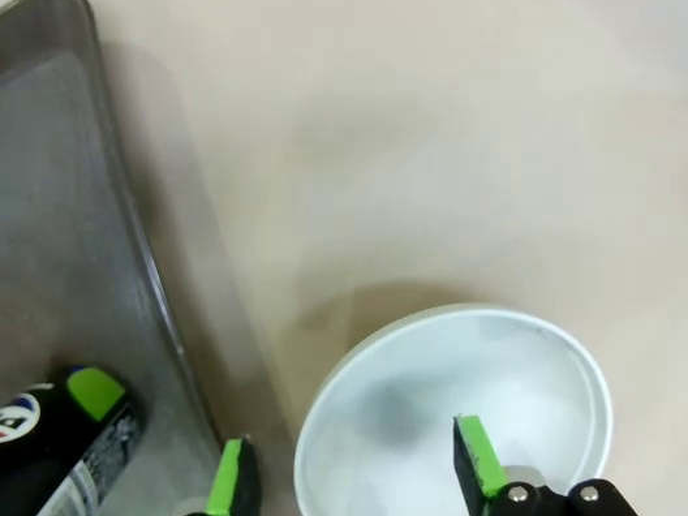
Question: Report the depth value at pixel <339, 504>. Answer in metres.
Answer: 0.174 metres.

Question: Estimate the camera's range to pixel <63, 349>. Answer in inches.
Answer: 6.7 inches.

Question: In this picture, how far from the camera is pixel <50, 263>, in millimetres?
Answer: 165 millimetres.

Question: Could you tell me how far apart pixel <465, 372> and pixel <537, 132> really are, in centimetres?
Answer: 10.4 centimetres.

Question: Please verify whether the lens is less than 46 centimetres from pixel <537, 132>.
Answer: Yes.

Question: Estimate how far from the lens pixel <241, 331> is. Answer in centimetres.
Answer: 18.2 centimetres.

